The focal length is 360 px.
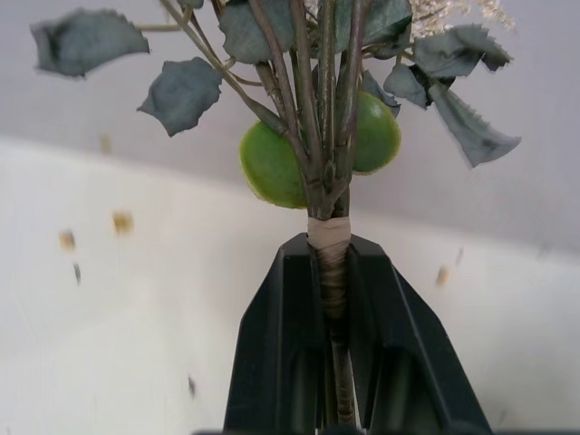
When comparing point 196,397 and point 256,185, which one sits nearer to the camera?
point 256,185

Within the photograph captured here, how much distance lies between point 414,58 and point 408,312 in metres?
0.076

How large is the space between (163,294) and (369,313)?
155mm

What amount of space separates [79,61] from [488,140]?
0.372 ft

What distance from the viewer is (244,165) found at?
9.7 cm

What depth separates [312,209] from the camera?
0.087 m

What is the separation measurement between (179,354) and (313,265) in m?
0.133

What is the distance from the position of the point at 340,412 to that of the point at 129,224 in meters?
0.174

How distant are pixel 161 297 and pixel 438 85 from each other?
0.546 feet

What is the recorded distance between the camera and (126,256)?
20.3 cm

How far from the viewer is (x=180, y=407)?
170mm

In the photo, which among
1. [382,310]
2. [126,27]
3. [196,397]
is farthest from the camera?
[196,397]

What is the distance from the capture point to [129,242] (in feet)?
0.679

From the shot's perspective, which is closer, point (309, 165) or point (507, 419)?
point (309, 165)

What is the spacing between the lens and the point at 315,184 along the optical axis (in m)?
0.085

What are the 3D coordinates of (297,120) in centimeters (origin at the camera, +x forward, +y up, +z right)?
(8.6, 2.4, 0.2)

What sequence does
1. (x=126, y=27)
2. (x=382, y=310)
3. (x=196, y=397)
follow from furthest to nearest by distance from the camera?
(x=196, y=397)
(x=126, y=27)
(x=382, y=310)

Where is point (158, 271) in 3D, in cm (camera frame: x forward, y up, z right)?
(20.1, -3.0, -7.4)

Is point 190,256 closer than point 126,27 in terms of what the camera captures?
No

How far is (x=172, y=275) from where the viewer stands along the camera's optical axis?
7.94 inches

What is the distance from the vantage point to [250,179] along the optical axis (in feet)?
0.316

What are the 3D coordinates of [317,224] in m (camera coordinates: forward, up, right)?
(0.087, -0.001, 0.007)

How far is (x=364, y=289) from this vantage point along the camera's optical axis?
71mm
